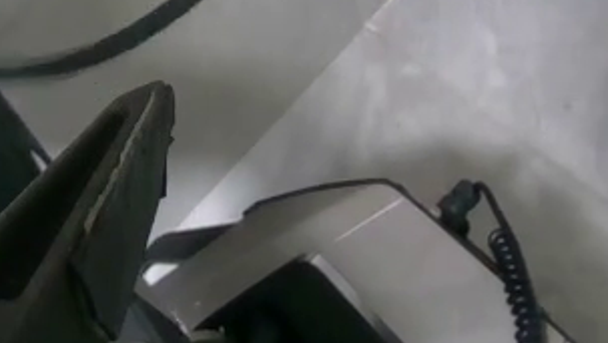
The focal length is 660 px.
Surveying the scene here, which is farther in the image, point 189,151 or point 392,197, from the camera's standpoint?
point 189,151

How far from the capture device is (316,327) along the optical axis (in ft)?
2.120

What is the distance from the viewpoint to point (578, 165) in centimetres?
75.2

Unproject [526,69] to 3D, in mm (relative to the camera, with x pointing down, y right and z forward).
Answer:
(-134, 292, 825)

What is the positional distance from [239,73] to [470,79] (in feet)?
1.026

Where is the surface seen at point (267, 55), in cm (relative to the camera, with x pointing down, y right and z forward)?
(-16.1, -4.6, 90.7)

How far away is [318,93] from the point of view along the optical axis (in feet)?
3.243

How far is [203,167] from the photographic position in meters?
0.997

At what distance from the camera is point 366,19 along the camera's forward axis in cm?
95.1

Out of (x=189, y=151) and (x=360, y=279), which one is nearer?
(x=360, y=279)

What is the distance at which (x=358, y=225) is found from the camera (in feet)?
2.261

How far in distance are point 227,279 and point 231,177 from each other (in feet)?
1.215

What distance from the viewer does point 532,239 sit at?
0.750 metres

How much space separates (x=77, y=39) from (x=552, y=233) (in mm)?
576

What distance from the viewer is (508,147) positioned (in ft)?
2.631

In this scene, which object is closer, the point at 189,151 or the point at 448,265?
the point at 448,265

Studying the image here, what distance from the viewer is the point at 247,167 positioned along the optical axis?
1.018 meters

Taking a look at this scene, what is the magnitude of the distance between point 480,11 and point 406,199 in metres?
0.351

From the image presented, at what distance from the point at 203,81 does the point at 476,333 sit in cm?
47.9

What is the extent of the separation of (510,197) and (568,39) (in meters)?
0.223

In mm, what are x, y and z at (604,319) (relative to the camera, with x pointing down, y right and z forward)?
(159, 323, 684)
